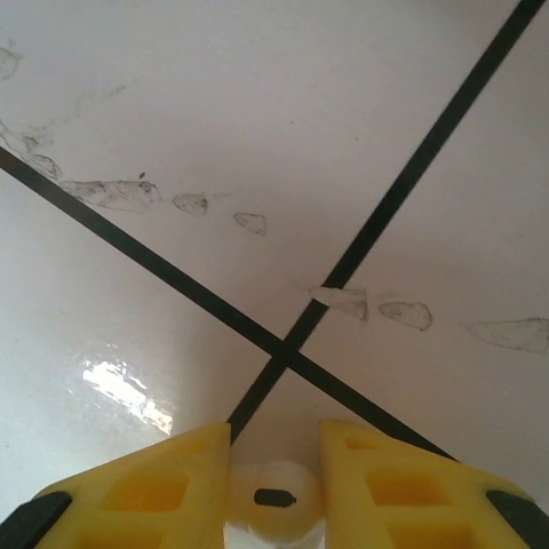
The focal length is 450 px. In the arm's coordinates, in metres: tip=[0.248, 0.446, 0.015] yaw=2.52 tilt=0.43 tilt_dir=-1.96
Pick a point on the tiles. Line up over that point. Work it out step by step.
Tiles: at (244, 137)
Going straight down, the gripper lands at: (277, 441)
Offset right in the picture: about -0.005 m
Offset up in the picture: about 0.063 m
Picture right, in the arm's axes = (cos(yaw), sin(yaw)) = (cos(2.52), sin(2.52)) = (-0.813, 0.582)
Picture up, in the arm's axes = (-sin(yaw), cos(yaw)) = (-0.582, -0.813)
Move = offset right * picture right + offset up * picture up = -0.005 * (-0.813, 0.582) + 0.063 * (-0.582, -0.813) = (-0.033, -0.054) m
Goal = tip + move = (0.248, 0.446) + (-0.033, -0.054) = (0.215, 0.392) m
Distance to move = sqrt((-0.033)^2 + (-0.054)^2) = 0.063 m
Lined up already (within 0.02 m)? 0.063 >= 0.02, so no
